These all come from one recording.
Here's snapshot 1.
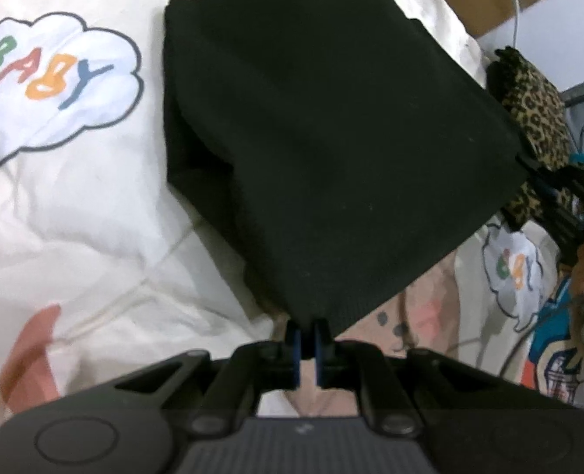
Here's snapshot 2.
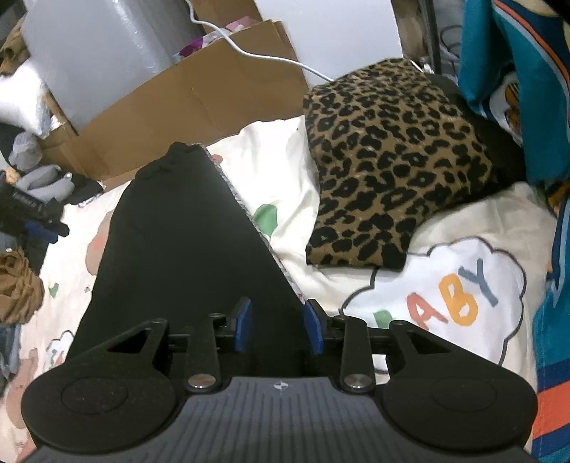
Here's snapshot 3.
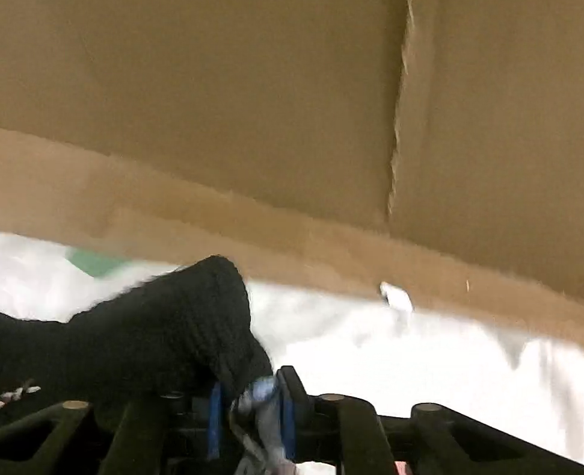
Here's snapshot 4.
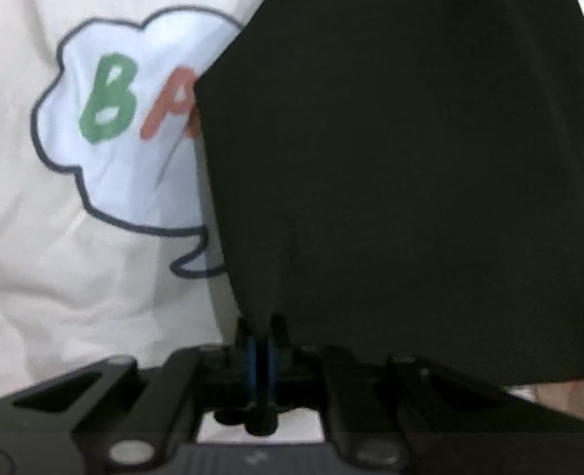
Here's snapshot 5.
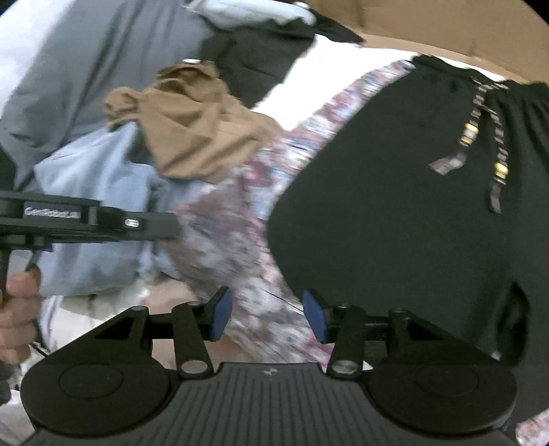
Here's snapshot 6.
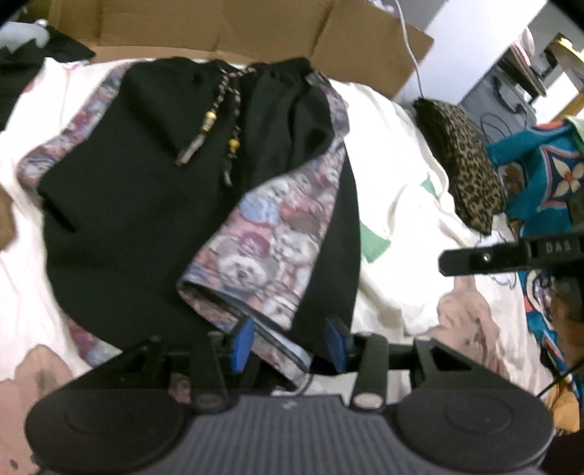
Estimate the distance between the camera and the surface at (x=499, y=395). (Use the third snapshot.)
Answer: 195 millimeters
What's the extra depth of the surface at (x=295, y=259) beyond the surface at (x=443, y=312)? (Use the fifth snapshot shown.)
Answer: 81 millimeters
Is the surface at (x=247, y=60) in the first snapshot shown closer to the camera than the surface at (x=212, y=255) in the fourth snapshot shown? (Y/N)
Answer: N
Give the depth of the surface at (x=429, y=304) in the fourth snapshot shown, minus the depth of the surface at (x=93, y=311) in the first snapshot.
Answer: 46 millimeters
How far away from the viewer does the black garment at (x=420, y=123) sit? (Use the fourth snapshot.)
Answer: 213 millimeters
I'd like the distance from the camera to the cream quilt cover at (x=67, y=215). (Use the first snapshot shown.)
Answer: 166 millimeters
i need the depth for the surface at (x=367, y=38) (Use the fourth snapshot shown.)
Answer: 209 millimeters
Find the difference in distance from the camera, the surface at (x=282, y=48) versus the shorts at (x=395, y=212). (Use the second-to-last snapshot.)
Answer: 158 millimeters
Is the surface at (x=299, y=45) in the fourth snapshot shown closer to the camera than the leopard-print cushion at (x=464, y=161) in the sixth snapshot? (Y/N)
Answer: Y
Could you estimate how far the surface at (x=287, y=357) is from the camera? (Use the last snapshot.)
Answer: 192 millimeters
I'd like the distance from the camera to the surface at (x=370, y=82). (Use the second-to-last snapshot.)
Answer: 323 millimeters
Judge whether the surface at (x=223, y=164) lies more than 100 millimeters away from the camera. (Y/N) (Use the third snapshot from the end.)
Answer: Y
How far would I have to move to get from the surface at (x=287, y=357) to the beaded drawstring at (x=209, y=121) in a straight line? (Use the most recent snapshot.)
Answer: 280 millimeters
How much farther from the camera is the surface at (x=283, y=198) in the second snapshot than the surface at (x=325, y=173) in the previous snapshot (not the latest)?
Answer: 48 millimeters
